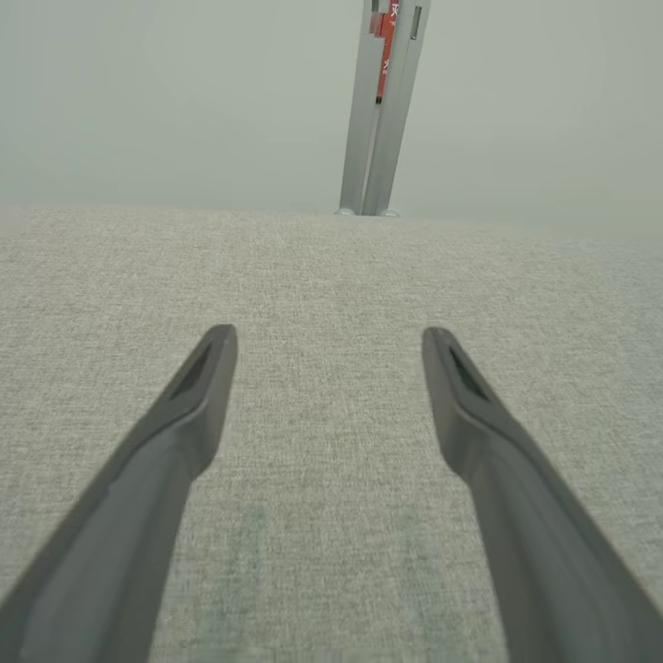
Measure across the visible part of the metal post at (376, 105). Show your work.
Real size ≈ 7.7 cm
Endpoints: (351, 102), (408, 110)
Size in pixels = √((408 − 351)² + (110 − 102)²) = 58 px
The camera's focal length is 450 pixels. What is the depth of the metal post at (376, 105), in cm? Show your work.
Distance = focal length × real size / size in pixels = 450 × 7.7 / 58 = 59.7 cm
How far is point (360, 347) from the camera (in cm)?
20.7
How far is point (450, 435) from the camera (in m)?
0.08
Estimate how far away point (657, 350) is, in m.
0.23
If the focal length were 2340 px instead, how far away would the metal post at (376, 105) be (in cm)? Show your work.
Distance = focal length × real size / size in pixels = 2340 × 7.7 / 58 = 310.7 cm
